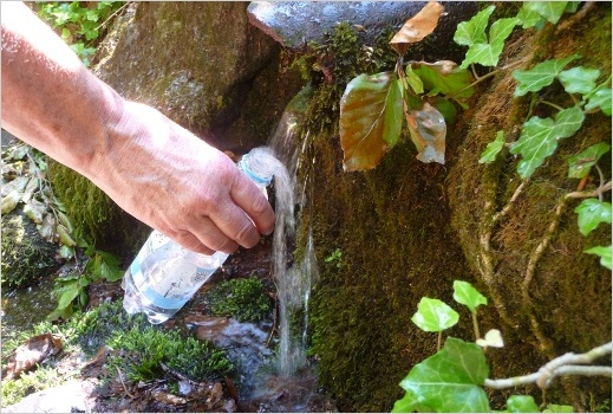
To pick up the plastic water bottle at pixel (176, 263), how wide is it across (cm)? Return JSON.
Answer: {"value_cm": 6.5}
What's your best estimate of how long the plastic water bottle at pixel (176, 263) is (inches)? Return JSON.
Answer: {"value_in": 7.7}
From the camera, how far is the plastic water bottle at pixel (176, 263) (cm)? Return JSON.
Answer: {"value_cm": 76.6}
